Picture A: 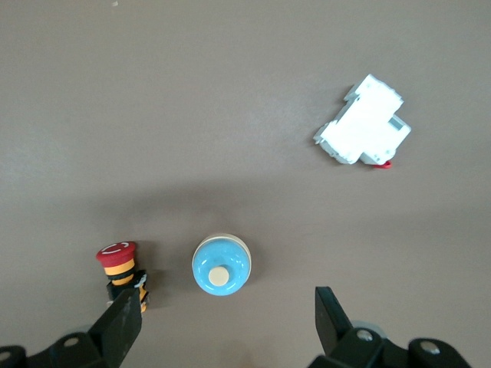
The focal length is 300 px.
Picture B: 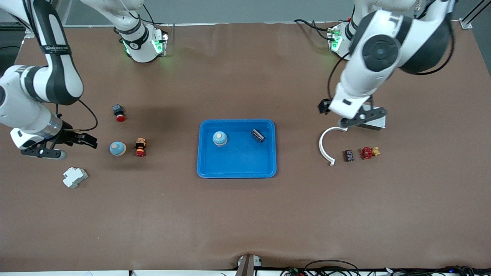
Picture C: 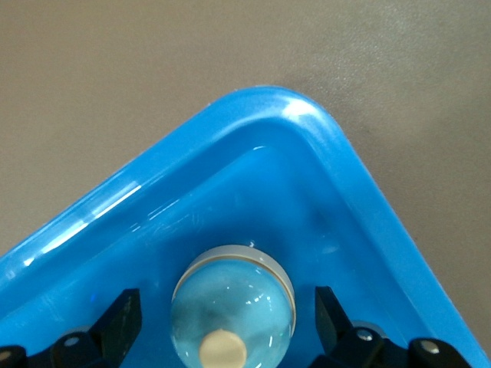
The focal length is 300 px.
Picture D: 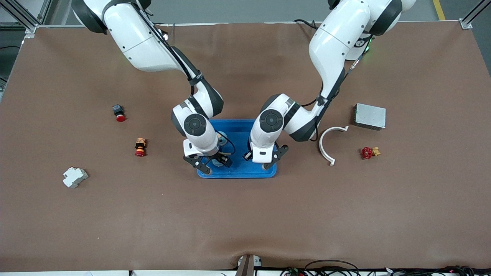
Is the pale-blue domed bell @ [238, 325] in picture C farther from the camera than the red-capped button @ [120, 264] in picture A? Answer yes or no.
No.

